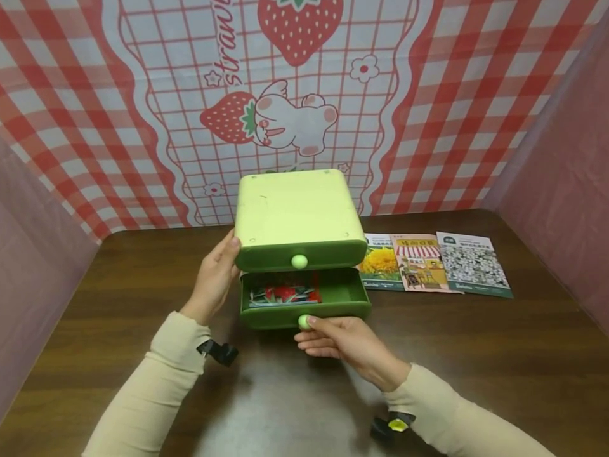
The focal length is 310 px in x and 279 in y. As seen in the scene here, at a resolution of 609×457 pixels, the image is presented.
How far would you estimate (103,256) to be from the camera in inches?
27.36

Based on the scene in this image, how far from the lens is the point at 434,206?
2.675ft

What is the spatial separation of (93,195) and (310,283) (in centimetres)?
54.0

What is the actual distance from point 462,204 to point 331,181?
0.434 m

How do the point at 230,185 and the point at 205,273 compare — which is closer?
the point at 205,273

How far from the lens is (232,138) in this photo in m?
0.576

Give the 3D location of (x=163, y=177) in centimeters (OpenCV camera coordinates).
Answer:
(-30.3, -12.1, 63.5)

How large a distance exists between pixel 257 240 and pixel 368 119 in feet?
1.115

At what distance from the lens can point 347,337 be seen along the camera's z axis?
1.381 feet

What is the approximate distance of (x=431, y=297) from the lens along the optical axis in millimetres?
635

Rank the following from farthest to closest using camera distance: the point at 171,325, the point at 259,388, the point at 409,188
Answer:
the point at 409,188 > the point at 259,388 > the point at 171,325

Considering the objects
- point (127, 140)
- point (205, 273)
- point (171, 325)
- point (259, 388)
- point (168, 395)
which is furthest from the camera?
point (127, 140)

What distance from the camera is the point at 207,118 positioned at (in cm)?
53.3

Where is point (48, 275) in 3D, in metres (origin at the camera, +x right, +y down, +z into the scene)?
(-0.510, 0.104, 0.559)

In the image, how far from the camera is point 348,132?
614mm

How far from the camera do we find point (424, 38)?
493 millimetres

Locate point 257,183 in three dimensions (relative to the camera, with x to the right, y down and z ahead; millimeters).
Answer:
(-84, -89, 541)

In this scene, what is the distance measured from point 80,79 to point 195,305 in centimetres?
43.3

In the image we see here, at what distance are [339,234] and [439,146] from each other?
365 millimetres

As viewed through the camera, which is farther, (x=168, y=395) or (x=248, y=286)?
(x=248, y=286)

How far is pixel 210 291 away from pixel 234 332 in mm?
196

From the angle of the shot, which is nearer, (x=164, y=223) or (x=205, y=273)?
(x=205, y=273)

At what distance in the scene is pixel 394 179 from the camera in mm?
719
